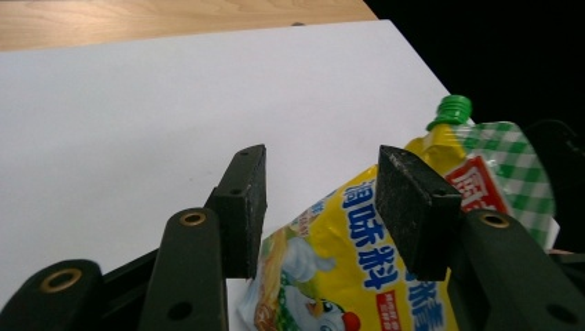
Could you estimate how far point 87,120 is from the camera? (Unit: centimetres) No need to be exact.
24

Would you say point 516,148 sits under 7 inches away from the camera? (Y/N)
Y.

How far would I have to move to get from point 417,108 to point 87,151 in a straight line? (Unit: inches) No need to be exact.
18

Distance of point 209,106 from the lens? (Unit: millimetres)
305

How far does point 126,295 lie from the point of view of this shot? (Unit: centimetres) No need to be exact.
6

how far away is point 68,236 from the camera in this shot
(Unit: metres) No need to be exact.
0.20

